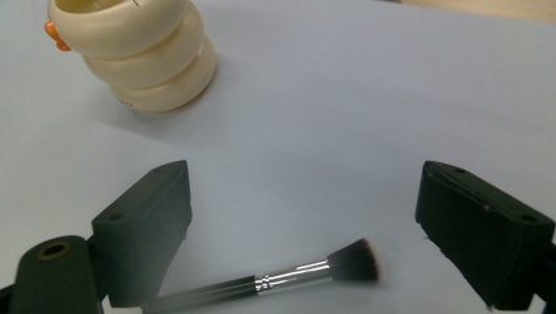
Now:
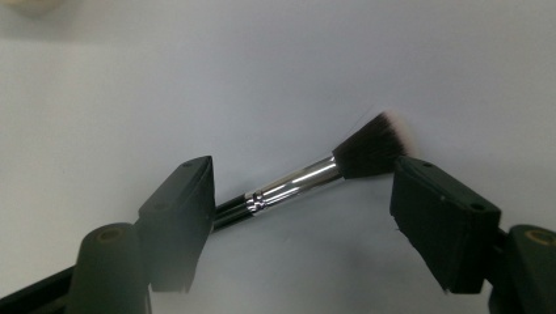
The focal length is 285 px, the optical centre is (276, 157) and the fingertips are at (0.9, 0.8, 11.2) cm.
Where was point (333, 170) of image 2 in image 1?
[325, 270]
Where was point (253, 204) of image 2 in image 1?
[260, 285]
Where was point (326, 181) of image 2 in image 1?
[319, 277]
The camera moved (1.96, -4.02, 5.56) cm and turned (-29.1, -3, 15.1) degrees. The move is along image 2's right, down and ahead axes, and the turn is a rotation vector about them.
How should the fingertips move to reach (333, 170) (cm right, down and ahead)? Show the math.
Same point in image 1: (325, 270)
Lens distortion: small
Corrected for the turn = (325, 270) rotated by (29.1, 3, -15.1) degrees = (346, 104)
Disparity in y = 104 − 170 = -66 px
Pixels from centre = 104 − 157 = -53 px
Depth = (focal length × move down − pixels from centre × move ahead) ÷ disparity = (285 × (-4.02) − (-53) × 5.56) ÷ (-66) = (-1145.7 − (-294.68)) ÷ (-66) = -851.02 ÷ (-66) = 12.9 cm
Right of the camera = (x − centre x) × depth ÷ focal length = (333 − 276) × 12.9 ÷ 285 = 2.6 cm
Down from the camera = (y − centre y) × depth ÷ focal length = (170 − 157) × 12.9 ÷ 285 = 0.6 cm
Offset = (right, down, depth) − fingertips = (2.6, 0.6, 12.9) − (0.9, 0.8, 11.2) = (1.7, -0.2, 1.7) cm
Is that point where the fingertips would close? no
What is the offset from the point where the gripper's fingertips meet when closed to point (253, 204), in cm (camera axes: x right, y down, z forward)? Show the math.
Same point in image 1: (260, 285)
Lens distortion: small
Corrected for the turn = (260, 285) rotated by (29.1, 3, -15.1) degrees = (289, 132)
Disparity in y = 132 − 204 = -72 px
Pixels from centre = 132 − 157 = -25 px
Depth = (focal length × move down − pixels from centre × move ahead) ÷ disparity = (285 × (-4.02) − (-25) × 5.56) ÷ (-72) = (-1145.7 − (-139)) ÷ (-72) = -1006.7 ÷ (-72) = 14.0 cm
Right of the camera = (x − centre x) × depth ÷ focal length = (253 − 276) × 14.0 ÷ 285 = -1.1 cm
Down from the camera = (y − centre y) × depth ÷ focal length = (204 − 157) × 14.0 ÷ 285 = 2.3 cm
Offset = (right, down, depth) − fingertips = (-1.1, 2.3, 14.0) − (0.9, 0.8, 11.2) = (-2.0, 1.5, 2.8) cm
Is that point where the fingertips would close? no
